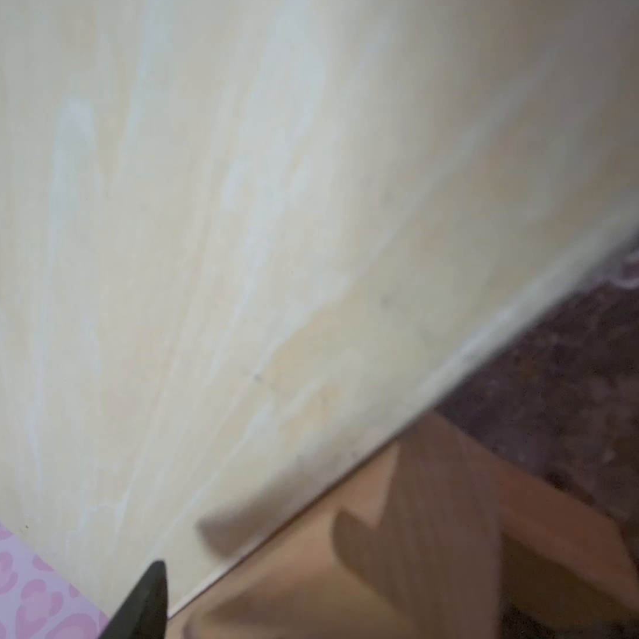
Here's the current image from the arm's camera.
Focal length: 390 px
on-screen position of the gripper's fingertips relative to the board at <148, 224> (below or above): below
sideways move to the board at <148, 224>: left 1.9cm
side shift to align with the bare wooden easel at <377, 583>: right 0.7cm
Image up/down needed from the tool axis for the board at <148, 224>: up
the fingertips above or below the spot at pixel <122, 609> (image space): above
